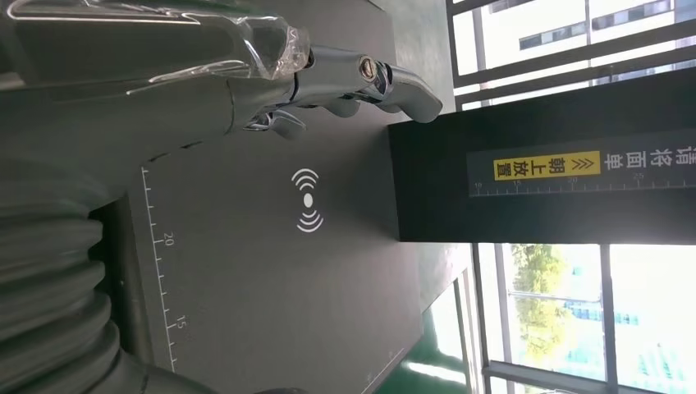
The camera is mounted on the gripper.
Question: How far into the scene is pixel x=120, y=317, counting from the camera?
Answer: Approx. 0.174 m

